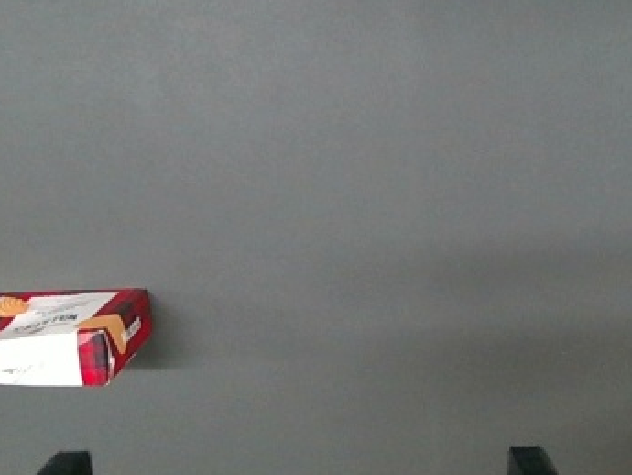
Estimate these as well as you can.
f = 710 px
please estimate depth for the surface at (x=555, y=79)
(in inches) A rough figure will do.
21
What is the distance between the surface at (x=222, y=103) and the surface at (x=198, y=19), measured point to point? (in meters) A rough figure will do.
0.07
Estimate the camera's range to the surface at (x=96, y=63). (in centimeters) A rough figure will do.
55
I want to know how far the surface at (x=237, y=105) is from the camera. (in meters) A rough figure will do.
0.55
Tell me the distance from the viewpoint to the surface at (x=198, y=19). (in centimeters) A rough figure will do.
54
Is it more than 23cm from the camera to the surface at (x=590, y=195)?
yes
